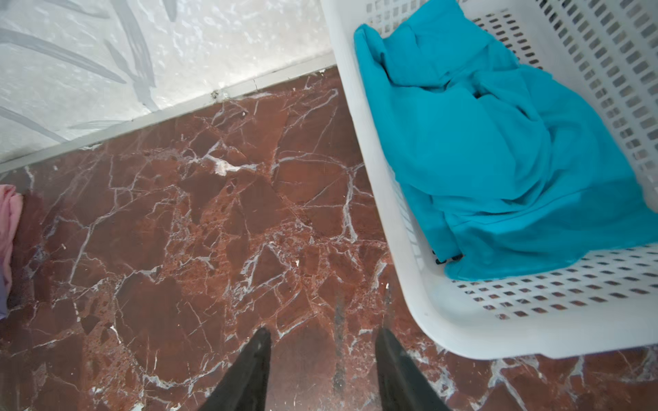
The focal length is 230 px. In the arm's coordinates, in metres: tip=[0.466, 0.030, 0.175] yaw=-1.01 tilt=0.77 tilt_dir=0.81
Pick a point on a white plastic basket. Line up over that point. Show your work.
White plastic basket: at (583, 309)
Where the gripper would land: (355, 300)
Error right in the image ≈ 0.140 m
Error up in the image ≈ 0.004 m
Image right, in the arm's axes = (cos(yaw), sin(yaw)) = (cos(-1.01), sin(-1.01)) = (0.532, -0.847)
Image up, in the arm's axes = (-sin(yaw), cos(yaw)) = (0.847, 0.532)
Move = error right × image right + error up × image up = 0.140 × (0.532, -0.847) + 0.004 × (0.847, 0.532) = (0.078, -0.116) m
New position = tip + move = (0.466, 0.030) + (0.078, -0.116) = (0.544, -0.086) m
Length of the move = √(0.078² + (-0.116)²) = 0.140 m
Lined up to begin with (within 0.02 m)? 0.140 ≥ 0.02, so no
